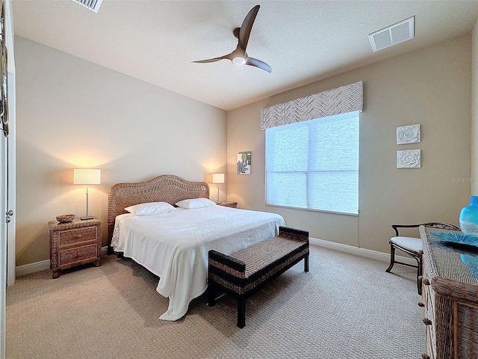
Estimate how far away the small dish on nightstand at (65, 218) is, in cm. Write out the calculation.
Endpoints: (56, 219), (75, 217)
Real span ≈ 25.2 cm
Span in the image = √((75 − 56)² + (219 − 217)²) = 19 px
Focal length ≈ 200 px
Distance from the camera = focal length × real span / span in the image = 200 × 25.2 / 19 = 265.3 cm
